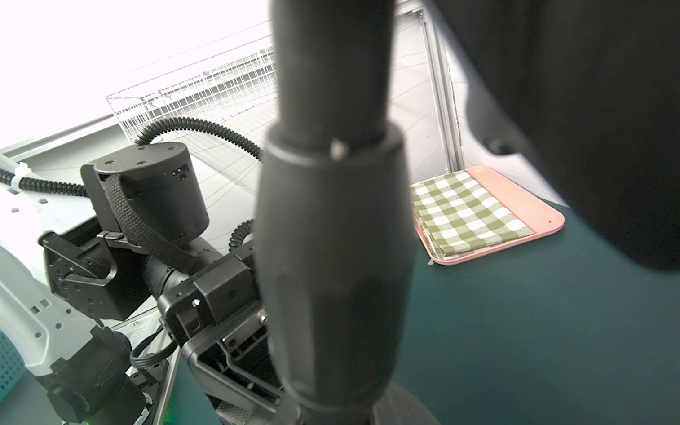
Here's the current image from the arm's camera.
Less than 30 centimetres between the lens and the point at (205, 280)? Reply YES or NO.
Answer:
YES
Less than 43 centimetres between the lens and the point at (105, 223)? Reply YES or NO.
Answer:
YES
Less than 40 centimetres between the lens and the point at (170, 60)? Reply YES or NO.
Answer:
NO
Less than 65 centimetres between the lens and the point at (482, 372)? Reply YES or NO.
Answer:
YES
Less than 10 centimetres between the lens and the point at (309, 401)? Reply YES or NO.
Answer:
YES
